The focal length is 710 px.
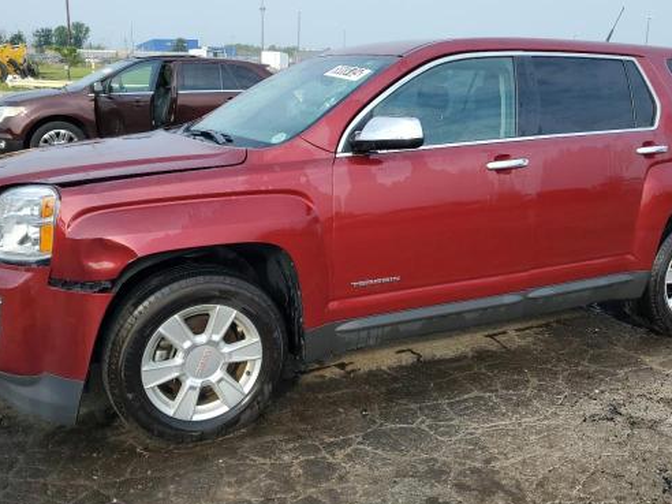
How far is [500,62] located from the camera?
3.74m

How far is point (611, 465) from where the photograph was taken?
3.00 metres

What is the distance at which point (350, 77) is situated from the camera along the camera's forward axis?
3593 mm

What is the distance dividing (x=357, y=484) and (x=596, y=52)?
2826 millimetres

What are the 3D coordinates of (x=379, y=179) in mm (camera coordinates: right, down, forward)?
(200, -337, 3279)

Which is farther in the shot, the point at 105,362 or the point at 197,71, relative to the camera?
the point at 197,71

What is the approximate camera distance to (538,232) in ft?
12.3

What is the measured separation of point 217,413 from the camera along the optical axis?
3.19 meters

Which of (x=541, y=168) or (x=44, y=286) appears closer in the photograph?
(x=44, y=286)

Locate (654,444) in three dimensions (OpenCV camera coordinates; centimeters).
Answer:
(143, 86, 318)

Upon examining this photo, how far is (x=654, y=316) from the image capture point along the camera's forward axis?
438 cm

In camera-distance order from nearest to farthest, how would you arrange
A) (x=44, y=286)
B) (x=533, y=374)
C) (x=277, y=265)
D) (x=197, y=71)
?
(x=44, y=286), (x=277, y=265), (x=533, y=374), (x=197, y=71)

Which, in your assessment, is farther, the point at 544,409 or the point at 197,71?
the point at 197,71

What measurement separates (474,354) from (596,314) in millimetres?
1226

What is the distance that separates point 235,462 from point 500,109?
220cm

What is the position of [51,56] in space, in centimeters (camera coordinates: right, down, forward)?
(-2355, -1616, 5854)

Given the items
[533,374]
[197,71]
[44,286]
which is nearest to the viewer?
[44,286]

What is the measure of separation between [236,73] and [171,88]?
2.20m

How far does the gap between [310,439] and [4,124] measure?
850 cm

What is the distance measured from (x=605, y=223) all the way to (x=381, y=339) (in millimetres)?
1506

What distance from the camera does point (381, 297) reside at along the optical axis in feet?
11.2

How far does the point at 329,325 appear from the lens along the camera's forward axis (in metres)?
3.33

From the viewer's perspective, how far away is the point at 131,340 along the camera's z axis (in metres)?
2.91
